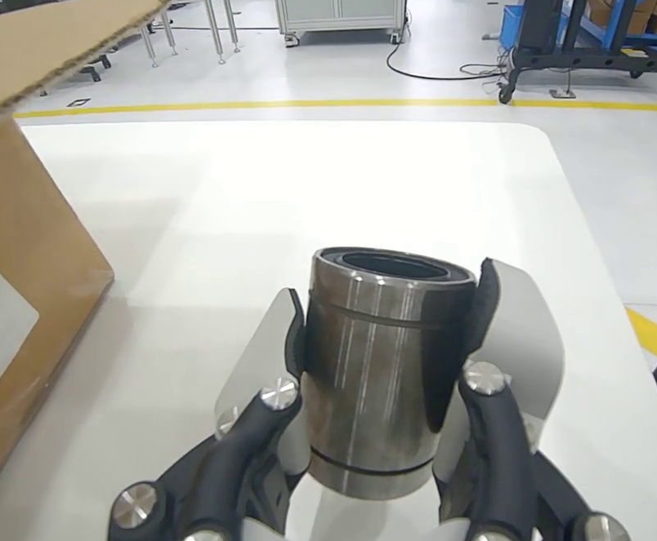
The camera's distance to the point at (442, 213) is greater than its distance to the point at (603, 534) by 24.8 centimeters.
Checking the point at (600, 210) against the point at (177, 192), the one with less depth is the point at (177, 192).
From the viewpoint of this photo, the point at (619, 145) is 165.4 centimeters away.
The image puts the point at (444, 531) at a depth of 5.8 centimeters.
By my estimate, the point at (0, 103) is 7.8 centimeters from the camera.
